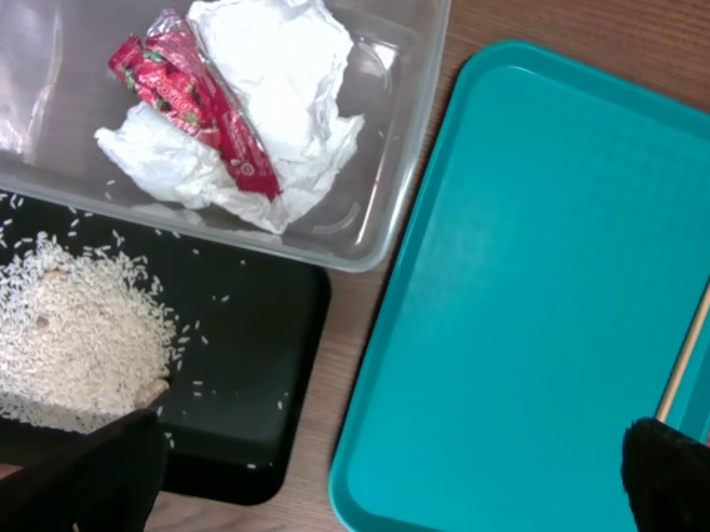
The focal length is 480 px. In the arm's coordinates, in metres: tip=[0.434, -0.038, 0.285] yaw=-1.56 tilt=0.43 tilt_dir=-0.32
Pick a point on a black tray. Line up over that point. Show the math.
Black tray: pixel (232, 427)
Going straight down, the gripper lands at: (342, 291)
Offset right in the image ≈ -0.085 m
Offset up in the image ≈ -0.107 m
Image right, in the arm's axes = (cos(yaw), sin(yaw)) = (cos(-1.56), sin(-1.56)) = (0.011, -1.000)
Image up, in the arm's axes = (-sin(yaw), cos(yaw)) = (1.000, 0.011)
Move = offset right · image right + offset up · image up = -0.085 · (0.011, -1.000) + (-0.107) · (1.000, 0.011) = (-0.108, 0.084) m
Target = tip + move = (0.434, -0.038) + (-0.108, 0.084) = (0.326, 0.046) m
Distance to move = √((-0.108)² + 0.084²) = 0.137 m
Lined up already (within 0.02 m)? 0.137 ≥ 0.02, so no
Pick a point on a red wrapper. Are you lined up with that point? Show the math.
Red wrapper: pixel (160, 65)
Going straight down, the gripper lands at: (342, 291)
Offset right in the image ≈ -0.121 m
Offset up in the image ≈ 0.154 m
Image right, in the arm's axes = (cos(yaw), sin(yaw)) = (cos(-1.56), sin(-1.56)) = (0.011, -1.000)
Image up, in the arm's axes = (-sin(yaw), cos(yaw)) = (1.000, 0.011)
Move = offset right · image right + offset up · image up = -0.121 · (0.011, -1.000) + 0.154 · (1.000, 0.011) = (0.153, 0.123) m
Target = tip + move = (0.434, -0.038) + (0.153, 0.123) = (0.587, 0.085) m
Distance to move = √(0.153² + 0.123²) = 0.196 m
Lined up (within 0.02 m)? 0.196 ≥ 0.02, so no
